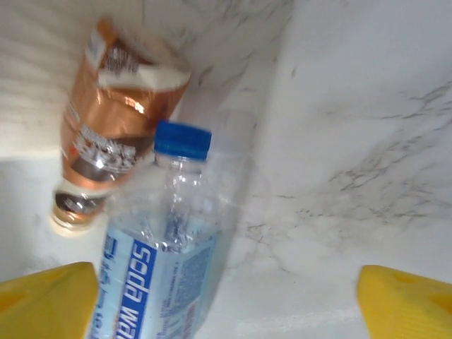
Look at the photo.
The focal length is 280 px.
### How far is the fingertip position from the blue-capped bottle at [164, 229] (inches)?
around 2.9 in

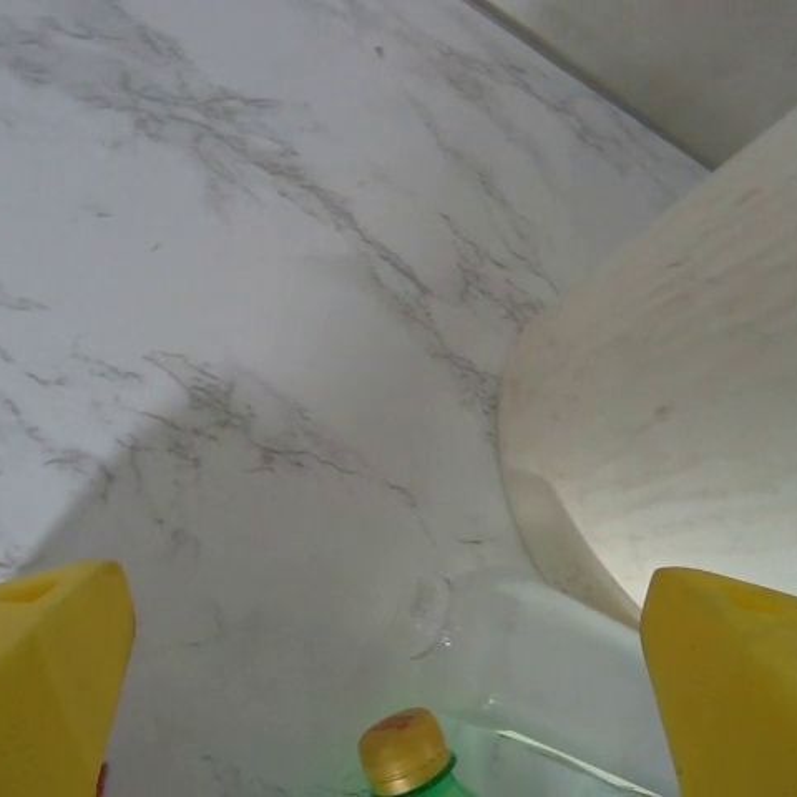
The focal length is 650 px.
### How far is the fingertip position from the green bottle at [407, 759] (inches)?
around 6.0 in

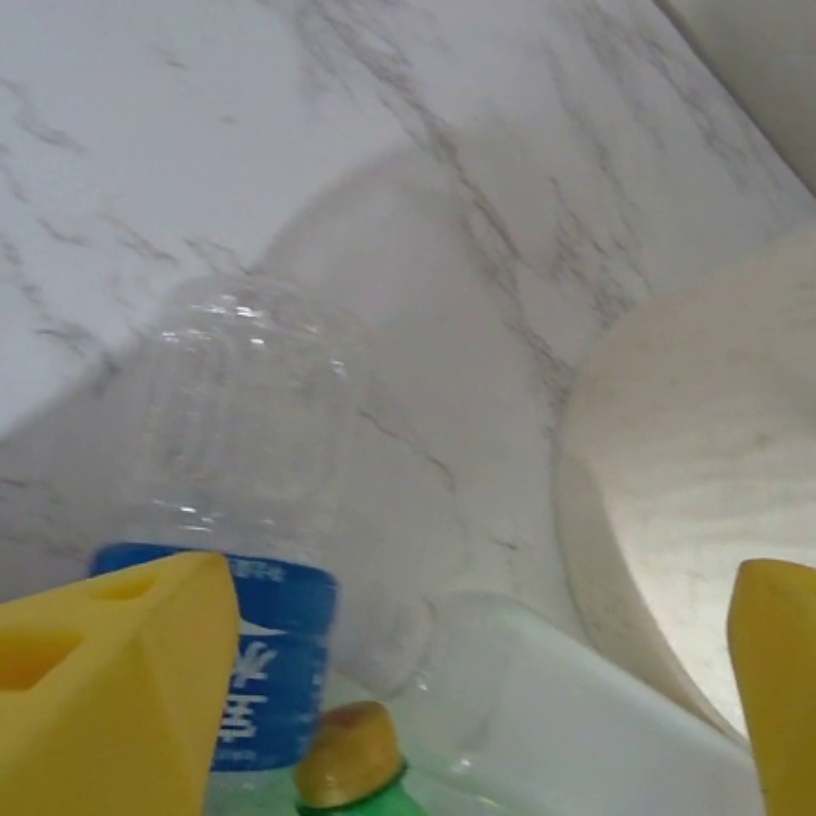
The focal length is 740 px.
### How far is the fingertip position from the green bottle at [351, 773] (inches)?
around 5.5 in

